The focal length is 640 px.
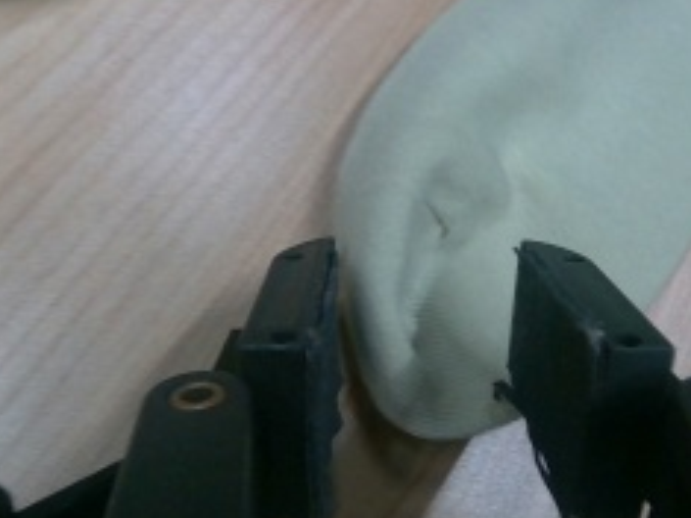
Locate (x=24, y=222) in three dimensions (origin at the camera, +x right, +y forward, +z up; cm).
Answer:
(-5.6, 11.4, 0.6)

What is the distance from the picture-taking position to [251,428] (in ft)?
0.214

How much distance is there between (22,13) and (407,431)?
110 mm

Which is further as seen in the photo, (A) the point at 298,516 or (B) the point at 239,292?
(B) the point at 239,292

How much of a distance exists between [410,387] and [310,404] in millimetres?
30

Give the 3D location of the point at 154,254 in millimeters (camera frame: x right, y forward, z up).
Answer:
(-34, 116, 1)

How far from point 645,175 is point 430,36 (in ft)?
0.184

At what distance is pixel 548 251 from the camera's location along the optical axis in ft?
0.301

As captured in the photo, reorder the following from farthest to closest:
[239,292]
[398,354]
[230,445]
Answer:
[239,292]
[398,354]
[230,445]

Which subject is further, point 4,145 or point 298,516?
point 4,145

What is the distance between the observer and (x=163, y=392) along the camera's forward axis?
0.230 ft

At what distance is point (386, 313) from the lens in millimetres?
94

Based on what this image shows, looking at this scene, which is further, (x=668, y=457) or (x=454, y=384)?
(x=454, y=384)

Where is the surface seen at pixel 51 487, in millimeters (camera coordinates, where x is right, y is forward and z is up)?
(-46, 100, -36)

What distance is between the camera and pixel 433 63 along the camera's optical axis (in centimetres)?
13.2

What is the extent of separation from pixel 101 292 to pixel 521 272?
0.071m

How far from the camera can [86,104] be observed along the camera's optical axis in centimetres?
12.5

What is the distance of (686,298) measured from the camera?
0.131 meters

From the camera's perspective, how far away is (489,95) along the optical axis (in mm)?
131

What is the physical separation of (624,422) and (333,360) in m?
0.038

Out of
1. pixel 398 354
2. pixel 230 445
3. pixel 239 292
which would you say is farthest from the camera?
pixel 239 292

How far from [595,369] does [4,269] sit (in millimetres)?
96

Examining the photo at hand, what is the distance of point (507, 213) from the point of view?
0.414 ft
